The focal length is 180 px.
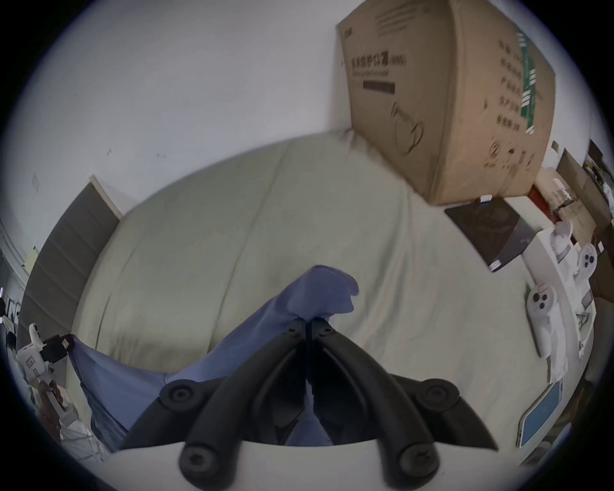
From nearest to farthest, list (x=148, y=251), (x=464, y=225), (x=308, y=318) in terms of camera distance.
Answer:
(x=308, y=318) → (x=464, y=225) → (x=148, y=251)

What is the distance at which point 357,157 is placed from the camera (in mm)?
484

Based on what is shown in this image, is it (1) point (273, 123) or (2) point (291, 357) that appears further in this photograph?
(1) point (273, 123)

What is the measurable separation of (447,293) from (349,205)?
241 mm

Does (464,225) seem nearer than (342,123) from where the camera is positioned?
Yes

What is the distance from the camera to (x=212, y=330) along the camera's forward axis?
23.6cm

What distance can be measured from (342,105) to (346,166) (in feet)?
1.40

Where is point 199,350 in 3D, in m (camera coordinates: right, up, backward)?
(-0.164, -0.160, -0.216)

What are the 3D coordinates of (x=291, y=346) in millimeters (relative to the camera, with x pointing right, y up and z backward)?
(-7, -48, -77)

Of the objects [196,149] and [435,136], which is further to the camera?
[196,149]

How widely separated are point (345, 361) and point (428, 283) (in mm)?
226

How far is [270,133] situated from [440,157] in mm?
684

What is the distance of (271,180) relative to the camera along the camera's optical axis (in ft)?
1.56

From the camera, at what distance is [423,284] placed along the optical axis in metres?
0.22

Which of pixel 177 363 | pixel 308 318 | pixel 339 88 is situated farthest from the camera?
pixel 339 88

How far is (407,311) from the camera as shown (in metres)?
0.21

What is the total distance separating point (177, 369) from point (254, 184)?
47.3 centimetres

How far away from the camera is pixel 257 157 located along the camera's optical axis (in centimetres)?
62.4

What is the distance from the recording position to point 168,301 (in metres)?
0.28

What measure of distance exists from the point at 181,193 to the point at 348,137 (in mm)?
695

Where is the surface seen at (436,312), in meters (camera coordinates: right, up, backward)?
(0.175, -0.090, -0.194)

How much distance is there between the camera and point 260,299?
0.26 meters

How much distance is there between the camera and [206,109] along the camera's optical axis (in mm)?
545
